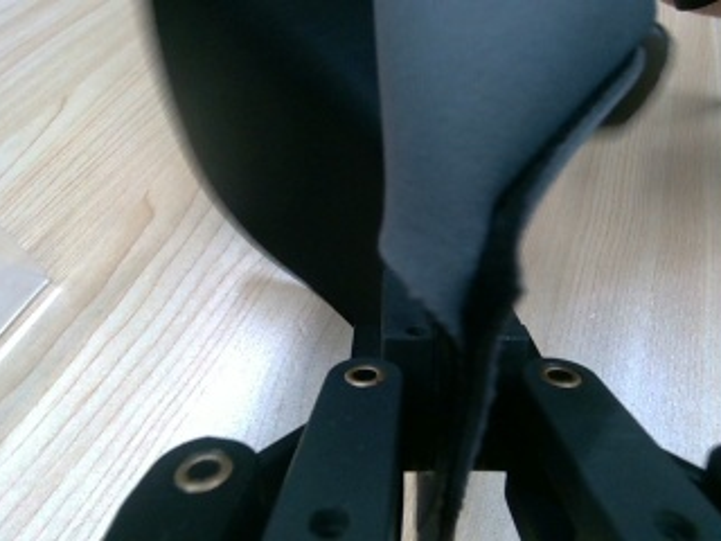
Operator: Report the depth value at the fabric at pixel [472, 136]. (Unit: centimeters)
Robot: 6.0 centimeters
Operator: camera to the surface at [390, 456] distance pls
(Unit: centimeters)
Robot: 5.8 centimeters
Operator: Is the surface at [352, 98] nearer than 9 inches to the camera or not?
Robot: yes
